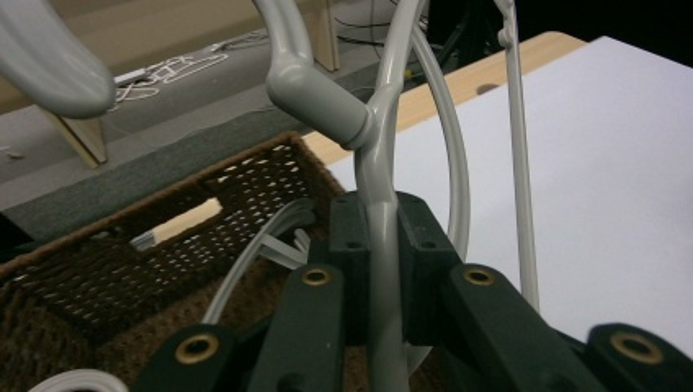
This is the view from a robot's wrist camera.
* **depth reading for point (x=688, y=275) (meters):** 0.33
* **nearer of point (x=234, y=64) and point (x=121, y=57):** point (x=121, y=57)
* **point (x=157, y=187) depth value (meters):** 1.39
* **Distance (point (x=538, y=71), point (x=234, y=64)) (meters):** 1.72
